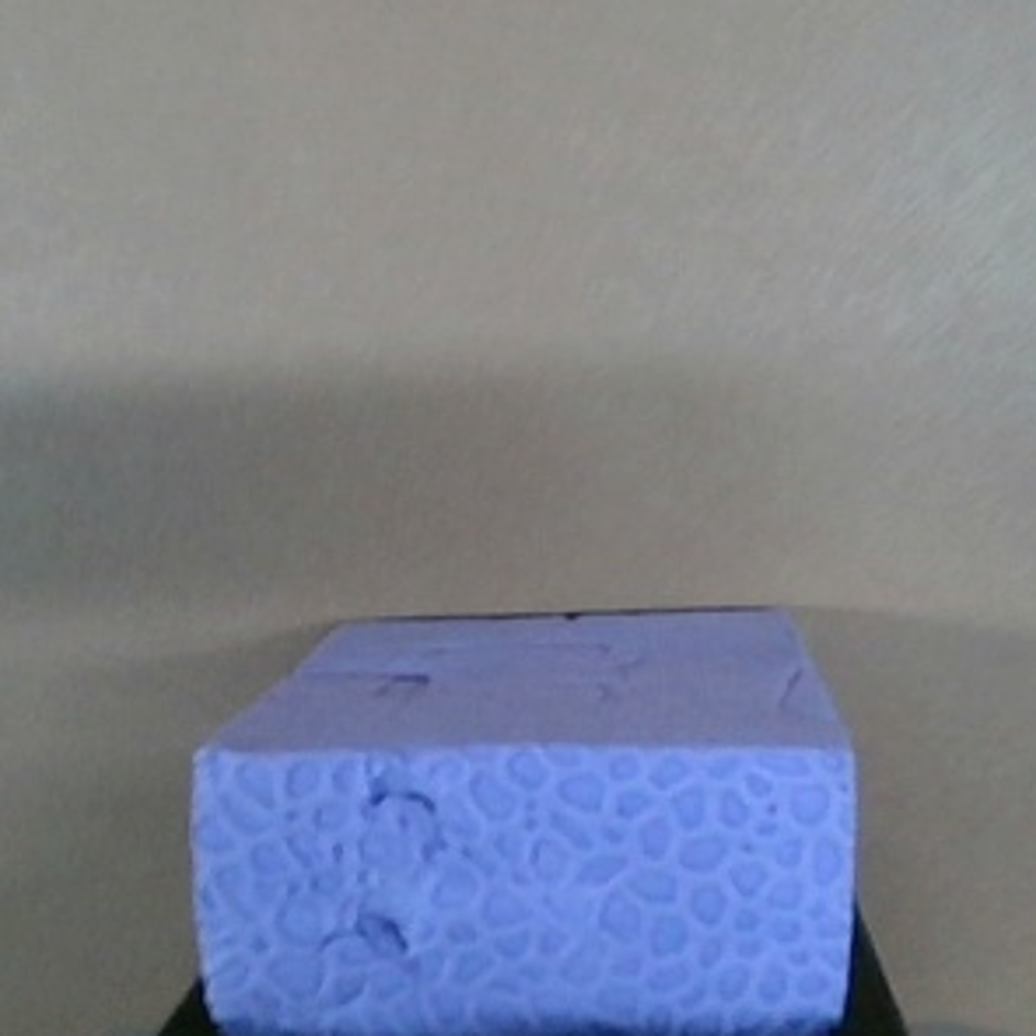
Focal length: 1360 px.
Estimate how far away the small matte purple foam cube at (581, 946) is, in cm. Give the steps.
Physical size ≈ 5.8 cm
Edge pixels: (201, 946), (848, 946)
Size in the image = 848 − 201 = 647 px
Distance from the camera = focal length × physical size / size in the image = 1360 × 5.8 / 647 = 12.2 cm
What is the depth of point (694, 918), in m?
0.119
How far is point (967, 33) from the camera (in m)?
0.179
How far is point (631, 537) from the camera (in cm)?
18.4
